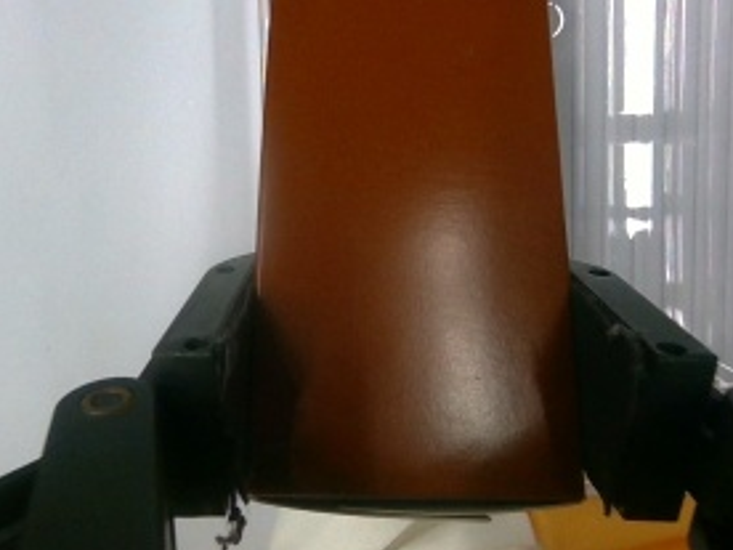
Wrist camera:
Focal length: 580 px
Is the gap between the camera and point (290,219) smaller than 0.04 m? Reply YES or NO.

NO

Compare the depth of point (503,357) and point (110,306). Which is farther?

point (110,306)

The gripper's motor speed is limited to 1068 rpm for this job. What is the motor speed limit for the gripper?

1068 rpm

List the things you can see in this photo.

A glossy brown object, black gripper fingers, a pale wall, a grey vertically ridged surface, and some white and orange-yellow things at the bottom.

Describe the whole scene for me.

A black two-fingered gripper has a smooth, glossy brown object between its fingers, filling the middle of the view. Behind it are a plain pale wall on the left and a grey, vertically ridged surface with bright patches on the right. Parts of something white and something orange-yellow show along the bottom.

Please determine whether point (136,317) is closer to the camera than point (577,389). Reply YES or NO.

NO

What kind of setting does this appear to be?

Indoors, near a pale wall

What's the distance from my viewpoint to the brown box near (410,221)? Report lengths in meters. A rough figure will do. Just the number.

0.09

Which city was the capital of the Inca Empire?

Cusco was the capital of the Inca Empire.

